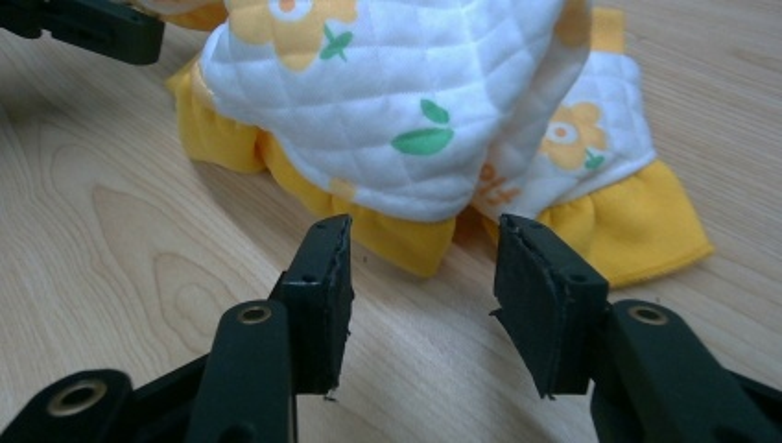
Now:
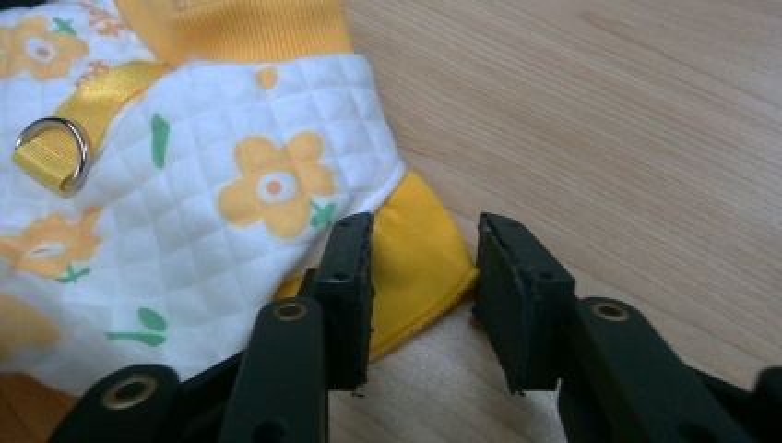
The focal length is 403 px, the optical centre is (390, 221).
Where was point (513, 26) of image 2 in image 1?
[662, 62]
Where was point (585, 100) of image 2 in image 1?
[742, 126]
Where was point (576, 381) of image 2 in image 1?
on the gripper
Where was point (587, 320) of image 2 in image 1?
on the gripper
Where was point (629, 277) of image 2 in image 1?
out of view
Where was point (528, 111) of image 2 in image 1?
[685, 134]
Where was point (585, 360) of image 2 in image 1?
on the gripper
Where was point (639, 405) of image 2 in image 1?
on the gripper
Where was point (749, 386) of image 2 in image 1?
out of view
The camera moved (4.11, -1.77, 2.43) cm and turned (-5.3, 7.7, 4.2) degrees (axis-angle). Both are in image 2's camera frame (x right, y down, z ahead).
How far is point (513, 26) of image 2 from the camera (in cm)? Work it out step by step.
Match in image 1: (662, 62)
Lens distortion: small
Corrected for the turn = (662, 62) rotated by (5.3, -7.7, -4.2) degrees = (586, 14)
Parallax in x = 586 - 513 = 73 px
Pixels from centre = 586 - 390 = 196 px
Depth = (focal length * move right - pixels from centre * move ahead) / parallax = (403 * 4.11 - 196 * 2.43) / 73 = (1656.33 - 476.28) / 73 = 1180.05 / 73 = 16.2 cm
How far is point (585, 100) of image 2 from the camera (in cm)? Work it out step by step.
Match in image 1: (742, 126)
Lens distortion: small
Corrected for the turn = (742, 126) rotated by (5.3, -7.7, -4.2) degrees = (656, 75)
Parallax in x = 656 - 585 = 71 px
Pixels from centre = 656 - 390 = 266 px
Depth = (focal length * move right - pixels from centre * move ahead) / parallax = (403 * 4.11 - 266 * 2.43) / 71 = (1656.33 - 646.38) / 71 = 1009.95 / 71 = 14.2 cm
